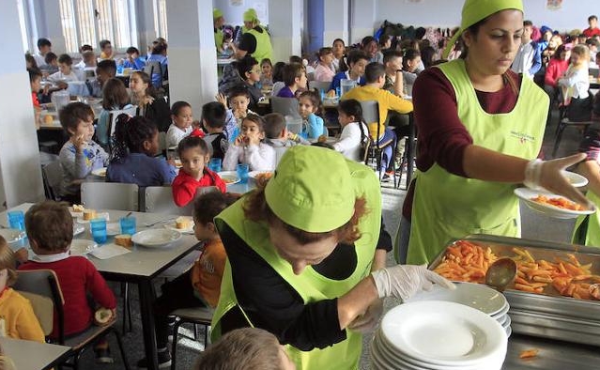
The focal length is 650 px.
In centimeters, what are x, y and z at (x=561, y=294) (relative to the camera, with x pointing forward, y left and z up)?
(161, -67, -28)

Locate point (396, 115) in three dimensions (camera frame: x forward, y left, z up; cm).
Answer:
(702, -105, 74)

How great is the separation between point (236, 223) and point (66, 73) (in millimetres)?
8874

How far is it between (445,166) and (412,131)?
5057mm

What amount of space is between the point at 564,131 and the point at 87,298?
9.12 meters

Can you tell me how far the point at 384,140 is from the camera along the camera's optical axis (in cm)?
672

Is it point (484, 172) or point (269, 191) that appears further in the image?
point (484, 172)

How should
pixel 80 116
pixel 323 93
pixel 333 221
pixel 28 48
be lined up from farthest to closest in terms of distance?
pixel 28 48 > pixel 323 93 > pixel 80 116 > pixel 333 221

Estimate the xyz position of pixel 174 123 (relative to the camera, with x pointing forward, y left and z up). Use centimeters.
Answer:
(552, 104, 50)

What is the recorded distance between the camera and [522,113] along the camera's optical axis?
2107 millimetres

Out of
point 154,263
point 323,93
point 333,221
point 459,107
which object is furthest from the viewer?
point 323,93

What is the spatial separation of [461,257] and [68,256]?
1843mm

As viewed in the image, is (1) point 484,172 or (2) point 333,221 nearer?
(2) point 333,221

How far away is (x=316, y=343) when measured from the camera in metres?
1.41

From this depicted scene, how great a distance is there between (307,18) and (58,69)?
10.9 metres

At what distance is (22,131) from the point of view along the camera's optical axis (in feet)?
17.0

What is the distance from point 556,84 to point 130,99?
677 centimetres

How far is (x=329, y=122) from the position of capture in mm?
7718

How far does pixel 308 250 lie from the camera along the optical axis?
1.35m

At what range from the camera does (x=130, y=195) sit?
157 inches

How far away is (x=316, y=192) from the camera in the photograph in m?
1.27

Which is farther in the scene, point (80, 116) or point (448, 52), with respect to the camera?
point (80, 116)

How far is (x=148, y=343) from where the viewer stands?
2986 mm
